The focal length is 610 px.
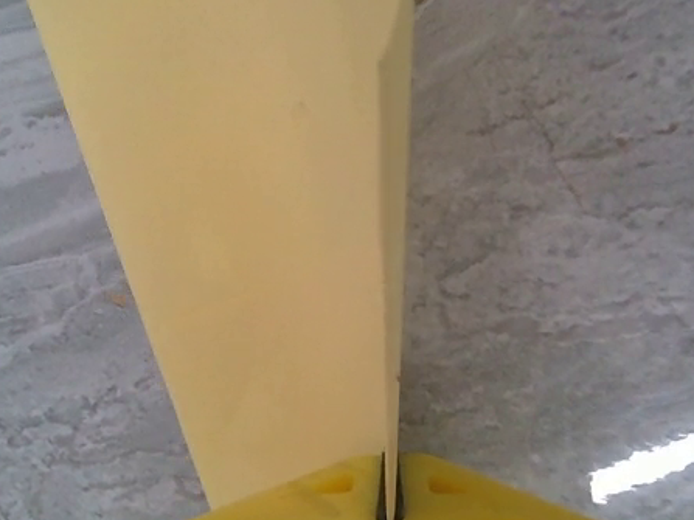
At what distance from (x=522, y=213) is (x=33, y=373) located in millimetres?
92

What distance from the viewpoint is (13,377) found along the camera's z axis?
114 mm

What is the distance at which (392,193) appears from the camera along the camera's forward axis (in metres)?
0.101

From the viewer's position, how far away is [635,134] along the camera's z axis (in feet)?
0.324

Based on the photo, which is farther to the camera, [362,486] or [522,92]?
[522,92]

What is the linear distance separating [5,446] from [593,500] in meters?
0.105

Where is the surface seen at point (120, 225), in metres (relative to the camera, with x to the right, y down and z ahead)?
(-0.040, -0.006, 0.110)

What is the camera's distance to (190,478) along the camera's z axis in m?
0.109

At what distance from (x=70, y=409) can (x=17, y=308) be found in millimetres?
21

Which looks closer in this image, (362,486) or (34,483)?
(362,486)

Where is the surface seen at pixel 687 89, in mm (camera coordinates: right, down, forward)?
(57, -28, 97)

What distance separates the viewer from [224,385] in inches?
4.12

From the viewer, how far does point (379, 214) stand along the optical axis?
101 mm

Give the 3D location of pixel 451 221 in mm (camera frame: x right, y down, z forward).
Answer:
(18, -7, 103)

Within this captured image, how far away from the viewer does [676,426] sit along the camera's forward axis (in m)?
0.098

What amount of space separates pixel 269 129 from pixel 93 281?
0.138 feet

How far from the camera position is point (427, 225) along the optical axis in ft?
0.340

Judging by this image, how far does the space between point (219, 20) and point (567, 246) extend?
7.0cm

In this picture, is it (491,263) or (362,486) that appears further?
(491,263)

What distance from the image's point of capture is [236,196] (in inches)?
4.08
